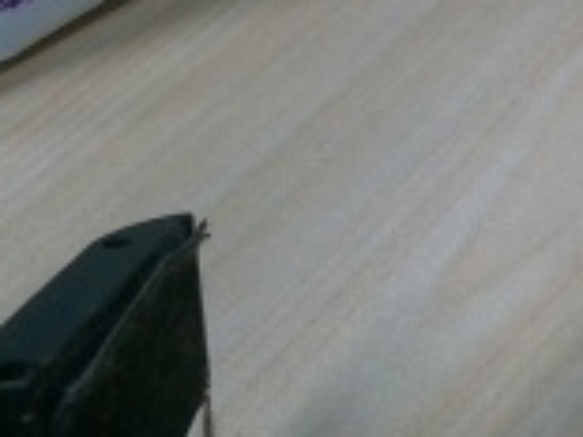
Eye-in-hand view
<question>what is distance of point x=122, y=175 to the camera</question>
<answer>approximately 15.4 centimetres</answer>
<question>Is the camera closer to point x=20, y=224 than to point x=321, y=348? Return a boolean.</question>
<answer>false</answer>
<question>Camera-wise, point x=314, y=35 or point x=378, y=246, which is closer?</question>
<answer>point x=378, y=246</answer>
<question>Point x=20, y=197 is it farther from camera than point x=31, y=397? Return a boolean.</question>
<answer>true</answer>
<question>How far is point x=31, y=397 from point x=378, y=246?</question>
<answer>approximately 8.0 centimetres</answer>
